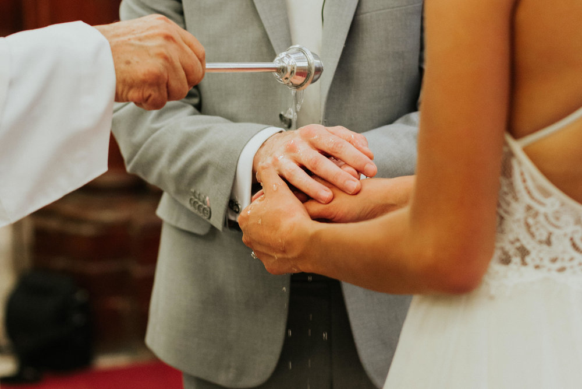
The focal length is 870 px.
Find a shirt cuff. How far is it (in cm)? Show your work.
Location: (247, 172)
Opposite edges: (229, 219), (268, 127)
Span in pixels = √((268 - 229)² + (219 - 127)²) = 100 px
True span ≈ 11.5 cm
Distance = focal length × true span / span in pixels = 870 × 11.5 / 100 = 100.0 cm
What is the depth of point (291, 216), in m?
0.858
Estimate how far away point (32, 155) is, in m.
0.915
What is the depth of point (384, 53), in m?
1.038
